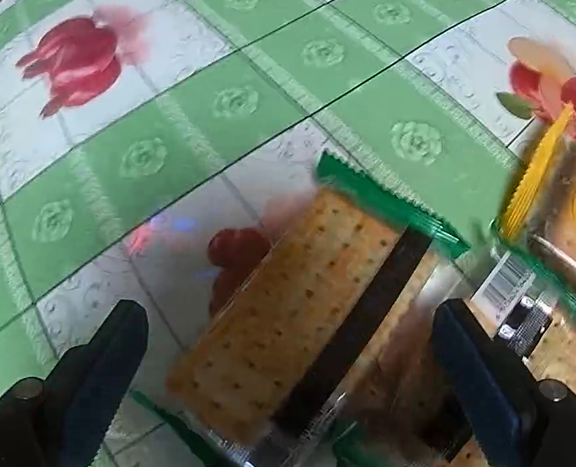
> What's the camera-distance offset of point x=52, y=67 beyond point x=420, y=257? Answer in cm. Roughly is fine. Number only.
7
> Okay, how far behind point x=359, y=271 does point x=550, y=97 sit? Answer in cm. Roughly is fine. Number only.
5
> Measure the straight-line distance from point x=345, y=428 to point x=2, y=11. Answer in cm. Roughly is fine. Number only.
35
